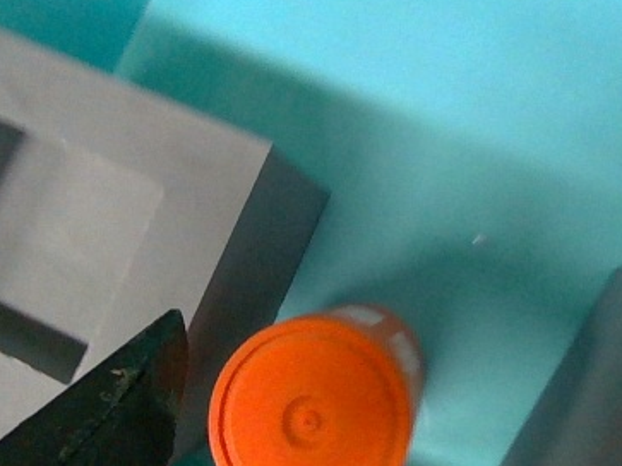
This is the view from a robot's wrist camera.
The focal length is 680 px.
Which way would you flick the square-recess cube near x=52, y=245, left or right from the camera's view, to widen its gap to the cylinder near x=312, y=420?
Left.
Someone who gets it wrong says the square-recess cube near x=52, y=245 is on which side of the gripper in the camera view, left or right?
Right.
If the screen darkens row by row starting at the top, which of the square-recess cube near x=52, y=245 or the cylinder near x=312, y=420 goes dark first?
The square-recess cube.
